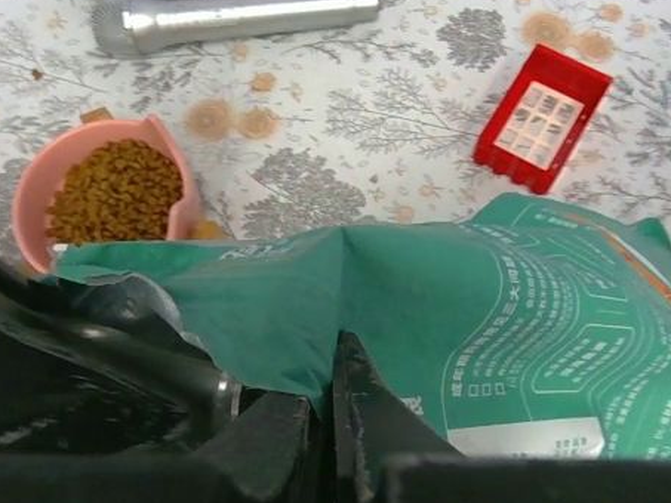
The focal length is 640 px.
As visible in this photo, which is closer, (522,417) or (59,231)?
(522,417)

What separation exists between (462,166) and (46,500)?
487 millimetres

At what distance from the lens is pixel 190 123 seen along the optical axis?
0.53 meters

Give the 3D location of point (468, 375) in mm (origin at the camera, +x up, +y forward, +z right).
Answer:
(-32, 167, 35)

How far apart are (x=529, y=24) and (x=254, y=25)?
230 mm

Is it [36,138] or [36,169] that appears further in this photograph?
[36,138]

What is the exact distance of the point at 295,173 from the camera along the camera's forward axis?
50.6 centimetres

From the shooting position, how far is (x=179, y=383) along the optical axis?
192 millimetres

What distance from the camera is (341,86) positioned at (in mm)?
530

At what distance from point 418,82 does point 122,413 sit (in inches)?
16.03

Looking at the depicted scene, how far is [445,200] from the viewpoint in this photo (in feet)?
1.61

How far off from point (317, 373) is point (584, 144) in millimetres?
445

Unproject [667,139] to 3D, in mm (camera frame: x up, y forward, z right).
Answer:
(87, 497, 257)

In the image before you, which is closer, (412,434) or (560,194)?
(412,434)

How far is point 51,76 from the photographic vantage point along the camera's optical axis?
0.55 m

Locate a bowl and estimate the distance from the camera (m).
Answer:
(104,203), 0.453 m

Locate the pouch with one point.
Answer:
(575, 336)

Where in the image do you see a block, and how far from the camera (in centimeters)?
(539, 117), 50.7 centimeters

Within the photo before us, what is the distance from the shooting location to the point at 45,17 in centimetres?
57.2

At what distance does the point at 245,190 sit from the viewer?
0.50m
